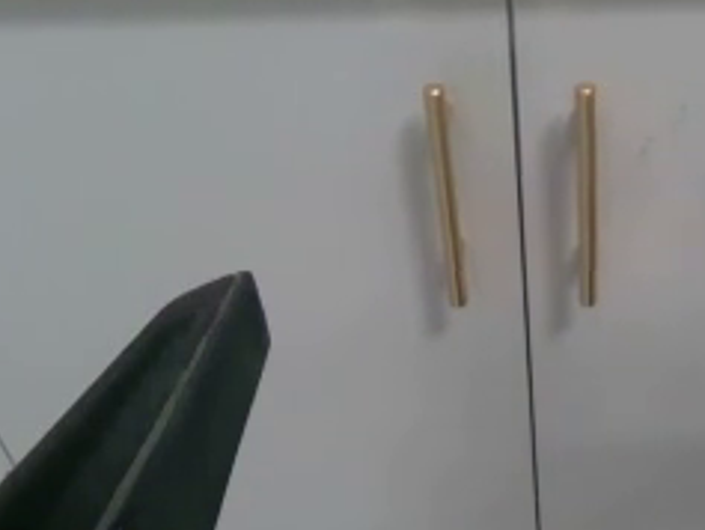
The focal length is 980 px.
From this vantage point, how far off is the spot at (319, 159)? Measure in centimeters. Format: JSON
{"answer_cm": 59.9}
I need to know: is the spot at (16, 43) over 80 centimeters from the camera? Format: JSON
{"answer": false}
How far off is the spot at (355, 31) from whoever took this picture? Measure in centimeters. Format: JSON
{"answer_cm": 54.4}
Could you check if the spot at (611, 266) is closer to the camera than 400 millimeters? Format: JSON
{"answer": false}
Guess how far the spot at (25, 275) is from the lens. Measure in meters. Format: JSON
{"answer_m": 0.688}
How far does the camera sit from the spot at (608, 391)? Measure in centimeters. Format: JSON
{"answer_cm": 68.9}
